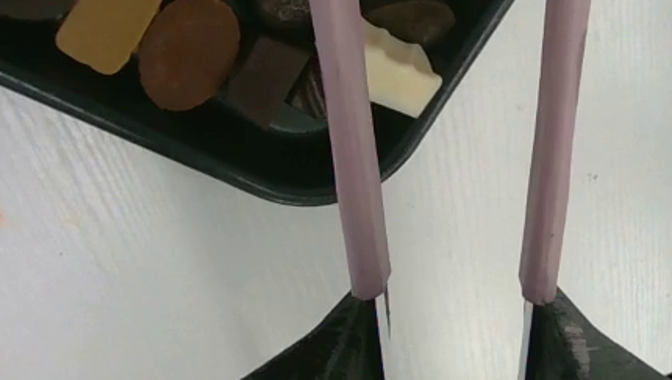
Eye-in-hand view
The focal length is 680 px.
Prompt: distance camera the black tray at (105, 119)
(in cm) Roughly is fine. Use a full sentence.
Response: The black tray at (105, 119) lies at roughly 20 cm from the camera.

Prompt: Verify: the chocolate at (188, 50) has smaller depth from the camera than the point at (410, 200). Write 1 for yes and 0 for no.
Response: 1

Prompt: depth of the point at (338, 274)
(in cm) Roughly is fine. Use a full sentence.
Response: The distance between the camera and the point at (338, 274) comes out to 27 cm.

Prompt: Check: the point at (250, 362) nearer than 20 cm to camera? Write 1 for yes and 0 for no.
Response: 0

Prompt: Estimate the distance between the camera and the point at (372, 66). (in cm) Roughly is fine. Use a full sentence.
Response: The point at (372, 66) lies at roughly 20 cm from the camera.

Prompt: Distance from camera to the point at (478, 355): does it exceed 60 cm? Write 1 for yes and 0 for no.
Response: 0

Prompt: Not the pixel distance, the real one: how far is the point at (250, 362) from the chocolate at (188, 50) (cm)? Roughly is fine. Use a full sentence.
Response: The point at (250, 362) and the chocolate at (188, 50) sit about 13 cm from each other.

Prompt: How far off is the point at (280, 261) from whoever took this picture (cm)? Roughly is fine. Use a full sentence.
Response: The point at (280, 261) sits 26 cm from the camera.

